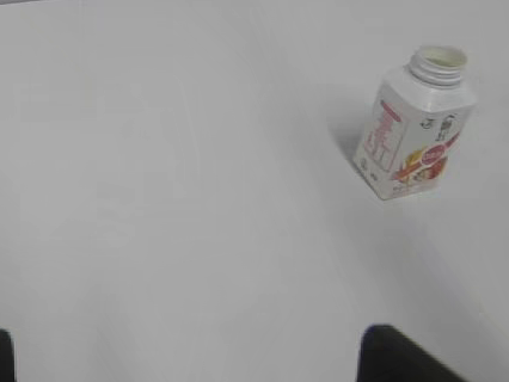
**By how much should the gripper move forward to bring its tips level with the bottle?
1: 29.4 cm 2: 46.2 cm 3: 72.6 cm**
1

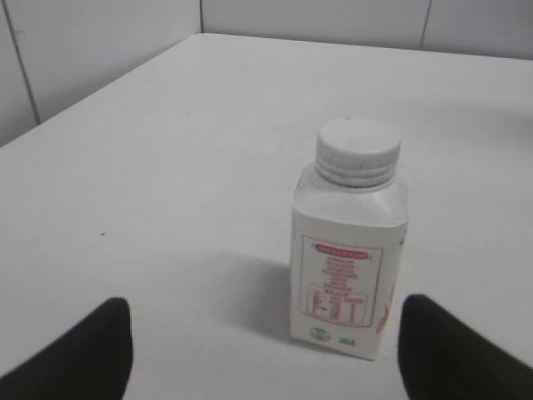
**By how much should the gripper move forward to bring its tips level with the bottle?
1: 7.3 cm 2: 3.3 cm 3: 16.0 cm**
1

